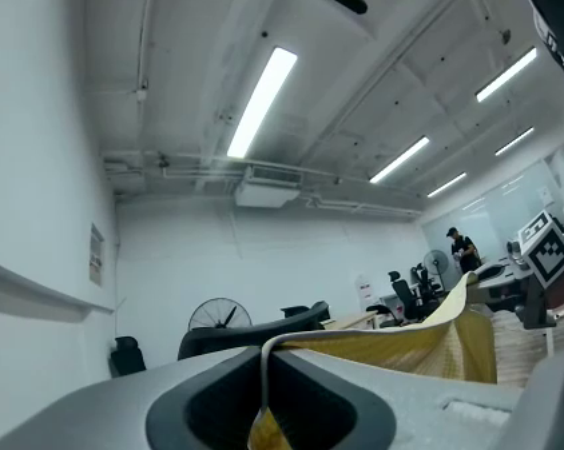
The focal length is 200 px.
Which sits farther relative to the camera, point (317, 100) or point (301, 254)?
point (301, 254)

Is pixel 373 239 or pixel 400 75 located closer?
pixel 400 75

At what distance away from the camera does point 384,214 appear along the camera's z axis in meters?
5.705

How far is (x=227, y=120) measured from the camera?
225.1cm

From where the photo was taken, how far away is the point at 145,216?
8.406 ft

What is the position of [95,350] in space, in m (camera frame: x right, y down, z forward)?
(-1.673, 1.106, 1.181)

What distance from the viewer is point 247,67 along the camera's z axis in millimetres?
1836

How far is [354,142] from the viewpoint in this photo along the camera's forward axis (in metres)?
3.757

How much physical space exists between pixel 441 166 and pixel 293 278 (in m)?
5.653

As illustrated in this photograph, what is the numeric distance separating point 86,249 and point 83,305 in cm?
48.4

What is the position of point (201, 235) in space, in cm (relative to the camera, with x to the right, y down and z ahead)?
(-121.2, 15.0, 288.5)

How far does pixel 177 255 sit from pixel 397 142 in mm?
4777

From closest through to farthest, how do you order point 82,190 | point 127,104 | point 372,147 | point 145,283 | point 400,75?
point 82,190
point 127,104
point 145,283
point 400,75
point 372,147

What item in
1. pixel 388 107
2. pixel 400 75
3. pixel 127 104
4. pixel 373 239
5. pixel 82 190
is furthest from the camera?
pixel 373 239

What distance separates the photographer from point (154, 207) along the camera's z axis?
2691mm

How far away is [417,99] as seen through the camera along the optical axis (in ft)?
9.807

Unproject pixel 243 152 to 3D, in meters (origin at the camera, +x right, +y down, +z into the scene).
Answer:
(-0.412, -0.805, 2.166)

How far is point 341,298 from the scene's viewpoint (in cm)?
363.5

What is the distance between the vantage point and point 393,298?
405.0 cm

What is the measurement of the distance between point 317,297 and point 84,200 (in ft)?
11.386

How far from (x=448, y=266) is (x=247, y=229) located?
607.7cm

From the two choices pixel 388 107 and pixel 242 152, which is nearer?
pixel 242 152

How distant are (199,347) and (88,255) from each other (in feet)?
6.001
